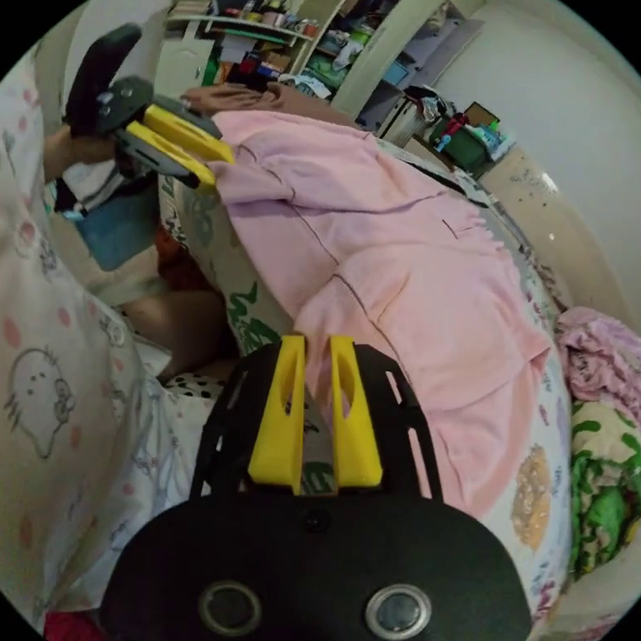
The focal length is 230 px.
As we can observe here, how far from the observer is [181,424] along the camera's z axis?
10.23 inches

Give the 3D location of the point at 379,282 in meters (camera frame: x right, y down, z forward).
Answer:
(0.052, -0.034, 0.201)

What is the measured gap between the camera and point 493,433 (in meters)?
0.184

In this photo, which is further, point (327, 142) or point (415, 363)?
point (327, 142)

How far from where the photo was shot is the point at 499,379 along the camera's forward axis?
212mm

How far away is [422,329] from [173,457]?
1.041 feet

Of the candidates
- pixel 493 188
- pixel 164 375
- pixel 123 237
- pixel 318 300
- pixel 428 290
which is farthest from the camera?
pixel 493 188

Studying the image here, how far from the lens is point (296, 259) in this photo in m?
0.207

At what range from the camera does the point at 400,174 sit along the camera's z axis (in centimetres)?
37.9

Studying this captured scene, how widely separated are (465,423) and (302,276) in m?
0.201

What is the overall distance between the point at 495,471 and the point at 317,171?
405 millimetres

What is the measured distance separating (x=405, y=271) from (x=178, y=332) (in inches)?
14.47

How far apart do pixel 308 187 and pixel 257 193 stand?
0.064 metres

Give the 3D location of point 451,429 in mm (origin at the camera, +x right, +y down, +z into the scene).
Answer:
(118, 95, 175)

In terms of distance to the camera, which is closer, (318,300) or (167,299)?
(318,300)

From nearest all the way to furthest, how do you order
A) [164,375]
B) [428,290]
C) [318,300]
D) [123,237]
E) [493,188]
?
1. [318,300]
2. [428,290]
3. [164,375]
4. [123,237]
5. [493,188]

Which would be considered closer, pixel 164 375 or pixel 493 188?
pixel 164 375

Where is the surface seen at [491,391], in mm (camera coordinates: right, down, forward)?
(181, 70, 200)

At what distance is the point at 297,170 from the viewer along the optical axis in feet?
0.841

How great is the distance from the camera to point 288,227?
0.223 metres

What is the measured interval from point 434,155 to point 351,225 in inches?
84.70

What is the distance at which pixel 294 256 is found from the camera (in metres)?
0.208

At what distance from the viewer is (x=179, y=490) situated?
19.8 centimetres
